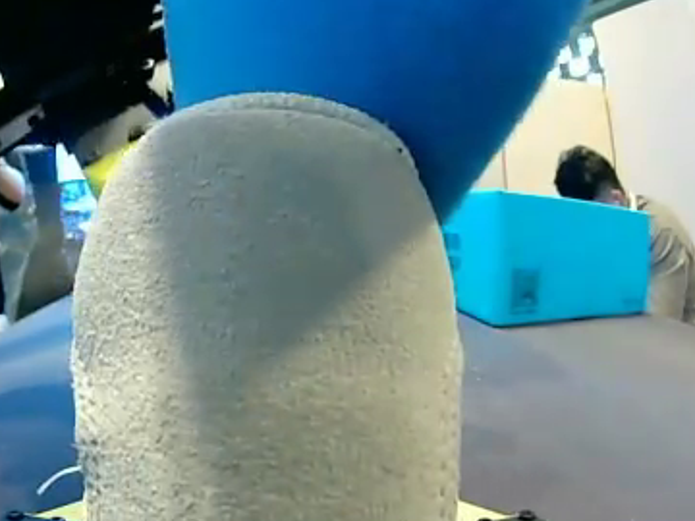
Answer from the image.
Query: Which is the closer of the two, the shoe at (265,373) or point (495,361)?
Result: shoe at (265,373)
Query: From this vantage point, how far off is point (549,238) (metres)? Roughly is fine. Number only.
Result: 0.41
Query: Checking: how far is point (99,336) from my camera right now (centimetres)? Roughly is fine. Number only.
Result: 5
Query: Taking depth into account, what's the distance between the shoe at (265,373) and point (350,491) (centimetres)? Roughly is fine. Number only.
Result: 2
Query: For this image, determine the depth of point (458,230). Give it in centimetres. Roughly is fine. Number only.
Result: 48
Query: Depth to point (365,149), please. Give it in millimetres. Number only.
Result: 67
